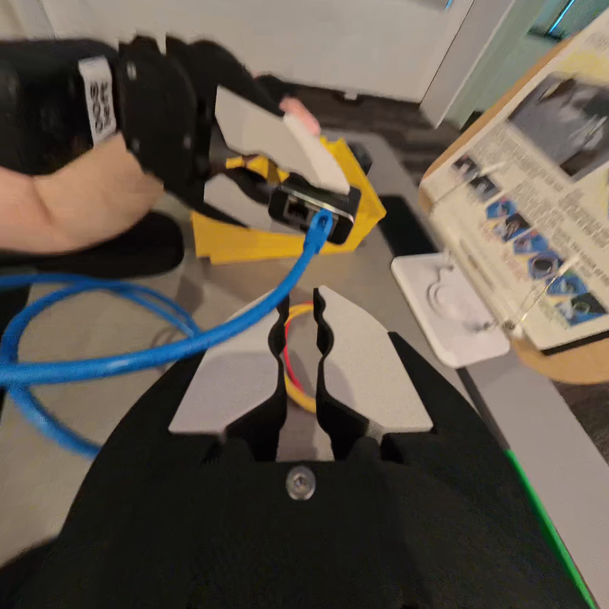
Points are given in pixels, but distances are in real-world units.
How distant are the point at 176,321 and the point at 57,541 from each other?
32.8 cm

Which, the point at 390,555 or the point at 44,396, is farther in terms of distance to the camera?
the point at 44,396

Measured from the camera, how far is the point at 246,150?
159mm

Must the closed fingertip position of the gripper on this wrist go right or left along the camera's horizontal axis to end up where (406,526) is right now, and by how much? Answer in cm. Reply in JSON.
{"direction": "right", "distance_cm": 1.9}

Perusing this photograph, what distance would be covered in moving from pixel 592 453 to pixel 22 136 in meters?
0.701

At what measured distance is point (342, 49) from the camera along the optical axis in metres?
2.334

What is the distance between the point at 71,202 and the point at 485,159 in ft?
1.665

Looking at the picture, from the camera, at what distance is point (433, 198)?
0.383m

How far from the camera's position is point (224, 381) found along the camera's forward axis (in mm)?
76

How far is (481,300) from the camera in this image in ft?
1.637

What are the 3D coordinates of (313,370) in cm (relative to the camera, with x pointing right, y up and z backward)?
(1.3, -9.4, -36.5)

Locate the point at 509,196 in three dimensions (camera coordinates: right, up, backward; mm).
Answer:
(253, 133, -315)

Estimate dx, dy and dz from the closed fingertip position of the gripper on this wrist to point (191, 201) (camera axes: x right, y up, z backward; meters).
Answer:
(-0.083, 0.071, -0.047)

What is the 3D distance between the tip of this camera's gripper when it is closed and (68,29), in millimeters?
3027

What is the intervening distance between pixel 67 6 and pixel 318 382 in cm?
305.5

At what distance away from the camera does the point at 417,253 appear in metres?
0.537

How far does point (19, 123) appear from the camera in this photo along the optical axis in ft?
0.325

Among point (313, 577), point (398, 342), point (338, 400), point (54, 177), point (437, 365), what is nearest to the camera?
point (313, 577)

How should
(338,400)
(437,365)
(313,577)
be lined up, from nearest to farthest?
1. (313,577)
2. (338,400)
3. (437,365)

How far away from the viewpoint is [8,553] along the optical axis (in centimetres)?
22.4

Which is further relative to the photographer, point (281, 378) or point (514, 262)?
point (514, 262)

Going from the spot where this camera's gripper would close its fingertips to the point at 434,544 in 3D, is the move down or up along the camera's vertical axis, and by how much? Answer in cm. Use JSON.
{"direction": "down", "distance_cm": 4.7}

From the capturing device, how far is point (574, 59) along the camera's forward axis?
0.275 m

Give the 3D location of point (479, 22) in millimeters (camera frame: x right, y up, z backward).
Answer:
(1566, 2533, -2292)

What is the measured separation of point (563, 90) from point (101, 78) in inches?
17.11

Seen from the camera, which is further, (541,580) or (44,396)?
(44,396)

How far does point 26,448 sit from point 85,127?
0.317 meters
